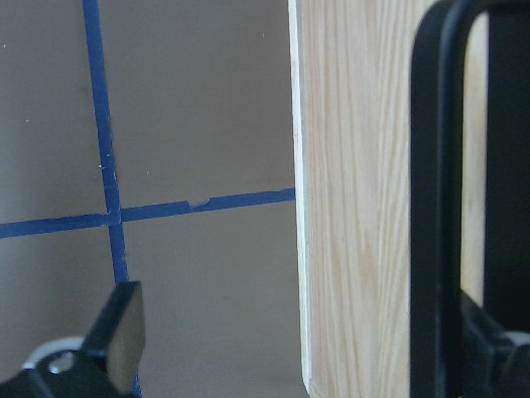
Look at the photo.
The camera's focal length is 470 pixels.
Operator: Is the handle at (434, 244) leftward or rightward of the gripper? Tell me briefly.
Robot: I'm going with right.
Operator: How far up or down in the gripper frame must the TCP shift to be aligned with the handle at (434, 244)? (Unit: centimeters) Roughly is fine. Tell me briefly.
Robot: You need 3 cm up.
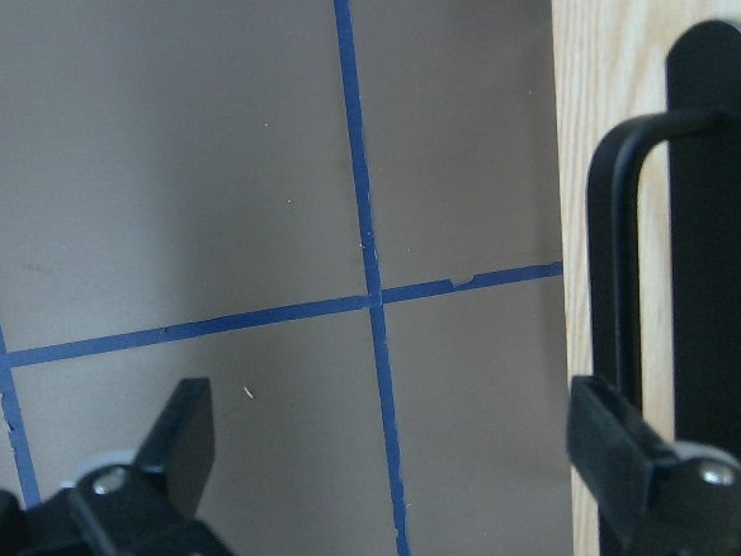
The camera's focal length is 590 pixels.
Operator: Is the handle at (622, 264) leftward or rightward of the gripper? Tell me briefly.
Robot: I'm going with right.
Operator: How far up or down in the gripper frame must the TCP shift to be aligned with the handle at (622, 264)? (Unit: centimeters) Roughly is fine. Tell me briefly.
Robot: You need 3 cm up.
